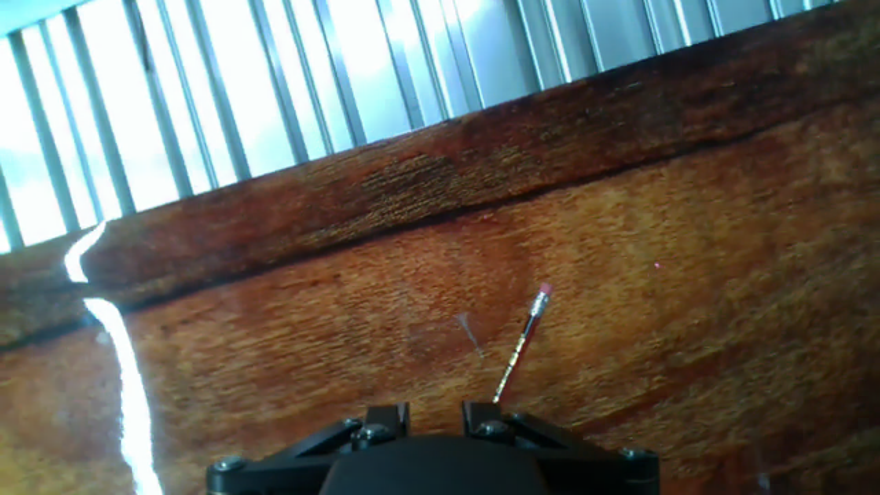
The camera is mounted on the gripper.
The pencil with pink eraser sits 16 inches from the camera.
